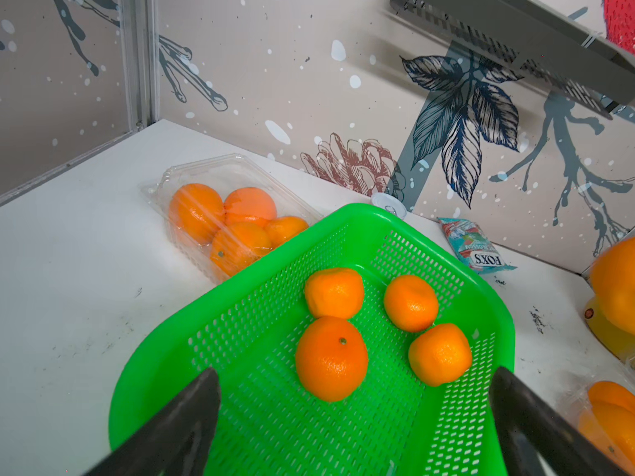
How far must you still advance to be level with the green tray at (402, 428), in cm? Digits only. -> 11.4
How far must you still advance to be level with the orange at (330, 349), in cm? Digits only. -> 13.0
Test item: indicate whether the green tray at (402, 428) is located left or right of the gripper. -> right
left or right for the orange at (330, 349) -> left
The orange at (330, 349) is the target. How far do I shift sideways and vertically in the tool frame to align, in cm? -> left 2.1, then down 14.0
